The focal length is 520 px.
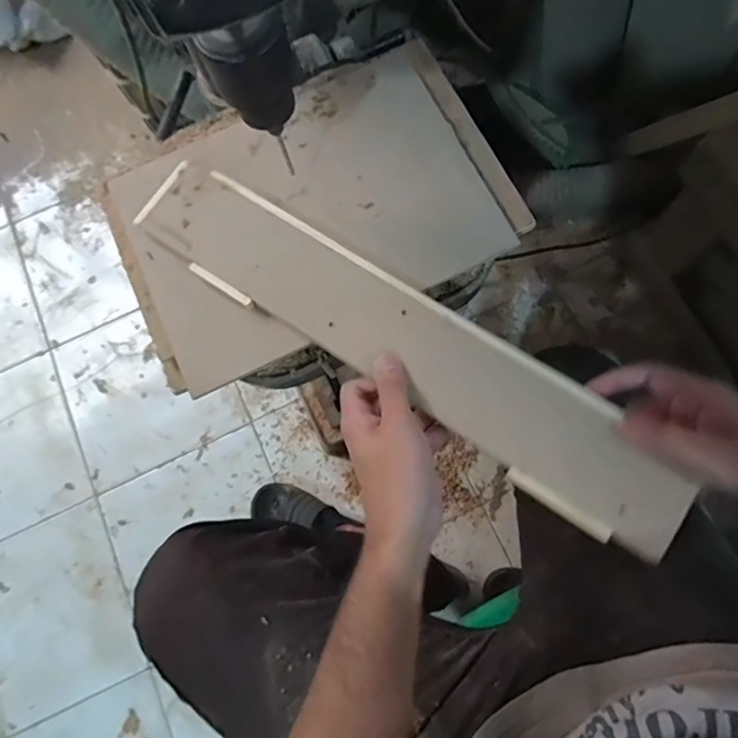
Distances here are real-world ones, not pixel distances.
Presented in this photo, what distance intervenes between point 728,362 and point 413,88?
64.9 cm

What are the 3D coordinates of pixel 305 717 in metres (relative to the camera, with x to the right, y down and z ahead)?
(-0.037, 0.201, 0.298)

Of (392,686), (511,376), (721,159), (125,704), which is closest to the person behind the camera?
(392,686)

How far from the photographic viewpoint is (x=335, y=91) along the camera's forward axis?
0.457 metres

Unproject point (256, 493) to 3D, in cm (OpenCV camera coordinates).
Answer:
(-18.7, 20.9, 86.9)

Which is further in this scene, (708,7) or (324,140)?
(708,7)

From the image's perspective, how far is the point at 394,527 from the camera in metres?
0.312

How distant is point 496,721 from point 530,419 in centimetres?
24.7

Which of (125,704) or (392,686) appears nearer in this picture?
(392,686)

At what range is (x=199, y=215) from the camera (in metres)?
0.416

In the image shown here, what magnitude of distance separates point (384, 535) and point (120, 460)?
2.547 feet

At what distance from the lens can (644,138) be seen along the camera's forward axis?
0.885m

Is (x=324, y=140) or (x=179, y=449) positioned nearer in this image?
(x=324, y=140)

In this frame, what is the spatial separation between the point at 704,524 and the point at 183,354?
51.0cm

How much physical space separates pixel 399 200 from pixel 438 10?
0.731 m

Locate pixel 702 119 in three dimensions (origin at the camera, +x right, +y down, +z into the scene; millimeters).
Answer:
(522, -391, 803)

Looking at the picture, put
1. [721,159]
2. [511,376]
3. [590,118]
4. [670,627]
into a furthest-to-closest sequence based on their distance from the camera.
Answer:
[590,118] > [721,159] > [670,627] > [511,376]

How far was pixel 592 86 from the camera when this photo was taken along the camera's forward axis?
3.005 feet

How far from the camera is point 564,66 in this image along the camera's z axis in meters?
0.915

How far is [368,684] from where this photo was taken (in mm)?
292

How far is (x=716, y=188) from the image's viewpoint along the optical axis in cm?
64.3

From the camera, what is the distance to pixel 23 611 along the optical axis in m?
0.895

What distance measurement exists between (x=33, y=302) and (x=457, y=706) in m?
1.045
